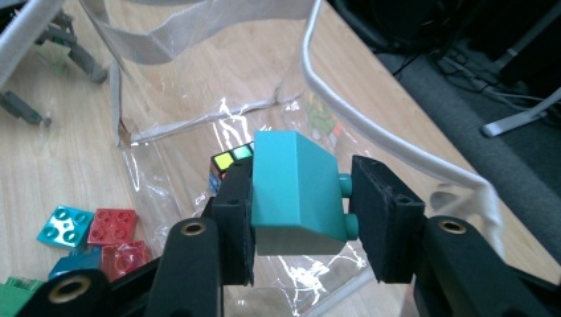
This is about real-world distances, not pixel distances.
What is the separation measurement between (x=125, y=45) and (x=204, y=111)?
0.605 ft

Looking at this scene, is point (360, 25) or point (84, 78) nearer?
point (84, 78)

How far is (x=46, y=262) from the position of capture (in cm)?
24.0

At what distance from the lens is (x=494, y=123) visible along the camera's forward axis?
1.429 meters

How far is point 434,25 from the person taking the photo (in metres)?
1.547

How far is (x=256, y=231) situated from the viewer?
0.082 metres

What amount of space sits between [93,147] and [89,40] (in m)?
0.151

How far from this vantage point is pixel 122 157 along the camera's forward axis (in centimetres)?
30.1

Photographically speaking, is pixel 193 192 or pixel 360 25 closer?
pixel 193 192

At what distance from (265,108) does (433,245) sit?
1.074 ft

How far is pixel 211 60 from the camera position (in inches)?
15.76

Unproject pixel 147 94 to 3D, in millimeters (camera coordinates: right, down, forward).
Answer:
(-161, -80, 350)

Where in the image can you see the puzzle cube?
[228,161]

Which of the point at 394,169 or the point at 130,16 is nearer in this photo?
the point at 394,169

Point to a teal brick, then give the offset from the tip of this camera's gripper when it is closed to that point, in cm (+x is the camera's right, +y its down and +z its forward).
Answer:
(298, 192), offset (-0.3, 0.1, -2.7)

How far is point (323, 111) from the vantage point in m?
0.392

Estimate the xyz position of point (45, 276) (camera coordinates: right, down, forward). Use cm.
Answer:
(-19.2, 9.6, 23.4)

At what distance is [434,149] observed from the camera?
15.88 inches

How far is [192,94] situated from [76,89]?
13.1 cm
